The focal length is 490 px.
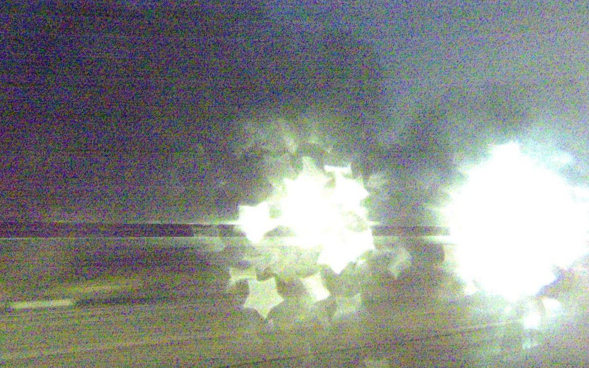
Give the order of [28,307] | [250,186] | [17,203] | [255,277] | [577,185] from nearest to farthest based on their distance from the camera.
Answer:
[28,307] → [255,277] → [17,203] → [577,185] → [250,186]

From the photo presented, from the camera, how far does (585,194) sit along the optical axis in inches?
1251

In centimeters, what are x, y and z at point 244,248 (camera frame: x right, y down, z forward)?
(-109, 135, 1051)

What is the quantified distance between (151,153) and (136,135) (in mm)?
5243

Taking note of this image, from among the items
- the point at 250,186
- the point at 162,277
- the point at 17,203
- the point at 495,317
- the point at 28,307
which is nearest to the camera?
the point at 495,317

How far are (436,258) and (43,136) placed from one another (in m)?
31.9

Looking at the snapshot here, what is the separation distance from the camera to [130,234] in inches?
447

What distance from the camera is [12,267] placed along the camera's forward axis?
29.0 ft

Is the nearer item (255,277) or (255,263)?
(255,277)

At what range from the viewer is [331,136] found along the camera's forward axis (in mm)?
54303

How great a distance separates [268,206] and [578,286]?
35395 mm

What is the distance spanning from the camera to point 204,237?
12145 mm

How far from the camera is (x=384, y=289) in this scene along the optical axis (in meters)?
9.77

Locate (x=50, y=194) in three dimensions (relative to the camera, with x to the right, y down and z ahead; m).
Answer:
(-14.54, 0.61, 29.29)

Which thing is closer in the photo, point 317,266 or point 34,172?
point 317,266

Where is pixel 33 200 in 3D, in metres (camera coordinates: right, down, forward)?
(-15.03, 0.94, 28.38)

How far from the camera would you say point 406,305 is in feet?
26.5

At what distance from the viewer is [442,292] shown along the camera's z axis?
9425mm

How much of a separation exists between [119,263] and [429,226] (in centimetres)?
1035

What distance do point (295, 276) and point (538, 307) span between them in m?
4.85

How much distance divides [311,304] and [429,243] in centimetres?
624

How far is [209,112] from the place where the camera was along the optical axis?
3513 cm

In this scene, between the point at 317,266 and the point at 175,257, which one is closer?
the point at 175,257
